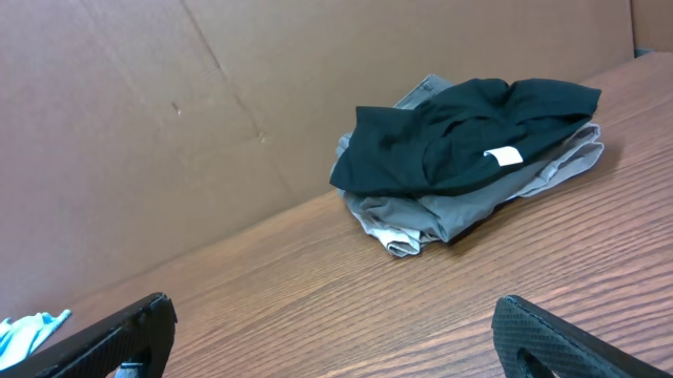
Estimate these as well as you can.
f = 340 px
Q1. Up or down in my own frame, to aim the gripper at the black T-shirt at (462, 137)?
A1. Down.

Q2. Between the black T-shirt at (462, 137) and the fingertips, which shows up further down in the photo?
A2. The fingertips.

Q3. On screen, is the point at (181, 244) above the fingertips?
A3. Yes.

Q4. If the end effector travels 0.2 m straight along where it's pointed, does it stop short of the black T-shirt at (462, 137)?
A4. Yes.

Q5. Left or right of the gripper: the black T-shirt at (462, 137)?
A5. right

